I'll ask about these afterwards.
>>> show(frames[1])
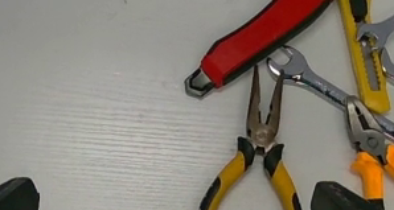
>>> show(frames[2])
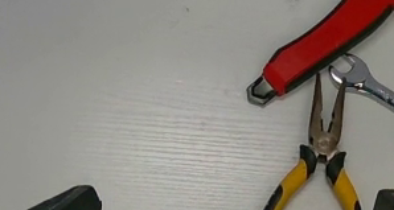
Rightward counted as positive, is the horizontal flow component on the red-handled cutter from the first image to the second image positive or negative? positive
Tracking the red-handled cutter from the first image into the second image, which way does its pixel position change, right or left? right
